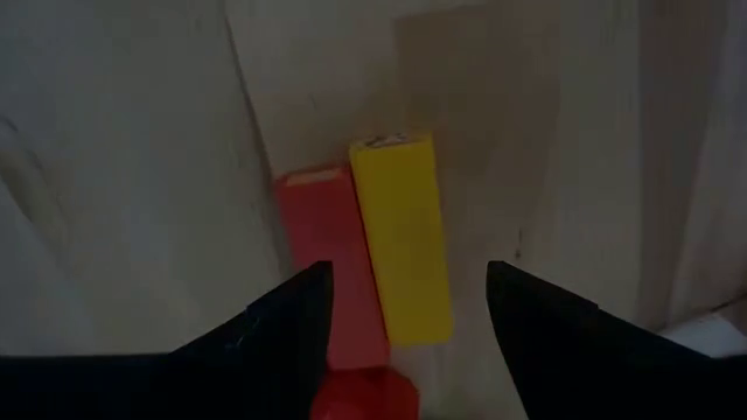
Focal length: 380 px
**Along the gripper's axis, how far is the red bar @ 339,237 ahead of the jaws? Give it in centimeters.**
1.8

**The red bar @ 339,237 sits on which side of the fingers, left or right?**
left

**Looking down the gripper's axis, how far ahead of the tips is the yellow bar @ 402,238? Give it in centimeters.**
1.6

